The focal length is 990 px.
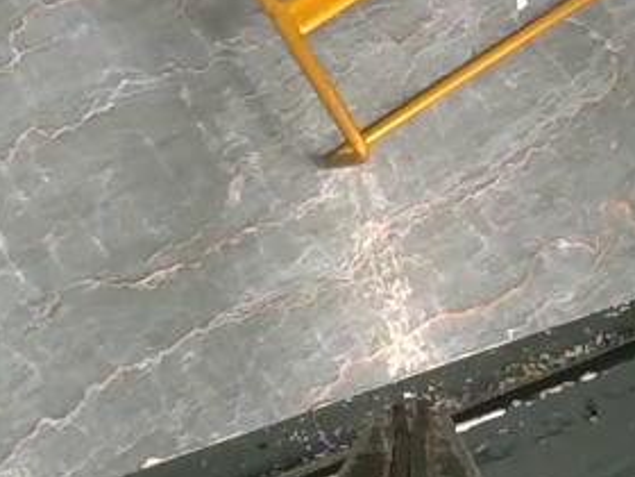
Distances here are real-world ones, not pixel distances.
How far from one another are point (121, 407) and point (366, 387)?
0.09 m

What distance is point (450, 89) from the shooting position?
1.196ft

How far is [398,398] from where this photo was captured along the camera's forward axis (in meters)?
0.37

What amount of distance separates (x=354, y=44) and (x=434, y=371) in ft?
0.41

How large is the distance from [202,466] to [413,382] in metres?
0.08

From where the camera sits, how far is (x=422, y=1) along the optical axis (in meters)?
0.36

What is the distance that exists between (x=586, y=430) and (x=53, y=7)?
25.2 cm

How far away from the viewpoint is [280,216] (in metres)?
0.35

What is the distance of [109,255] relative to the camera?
341 millimetres

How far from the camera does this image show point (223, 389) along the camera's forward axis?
35.3 centimetres

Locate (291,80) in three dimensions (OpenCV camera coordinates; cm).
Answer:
(-0.8, -5.4, 35.0)

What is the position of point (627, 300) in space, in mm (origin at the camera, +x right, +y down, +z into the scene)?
(127, 26, 390)

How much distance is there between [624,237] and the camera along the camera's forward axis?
1.269 ft

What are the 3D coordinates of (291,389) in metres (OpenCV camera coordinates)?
(-0.009, 0.056, 0.359)

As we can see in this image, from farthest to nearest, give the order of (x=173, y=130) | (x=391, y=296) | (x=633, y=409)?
(x=633, y=409) > (x=391, y=296) > (x=173, y=130)

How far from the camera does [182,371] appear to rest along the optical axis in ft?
1.15

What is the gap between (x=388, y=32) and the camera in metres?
0.36

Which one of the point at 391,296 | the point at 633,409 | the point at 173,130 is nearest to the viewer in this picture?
the point at 173,130

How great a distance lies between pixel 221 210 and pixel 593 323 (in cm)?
15.6

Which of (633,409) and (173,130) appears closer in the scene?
(173,130)

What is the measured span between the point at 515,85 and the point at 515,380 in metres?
0.11

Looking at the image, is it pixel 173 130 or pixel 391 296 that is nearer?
pixel 173 130
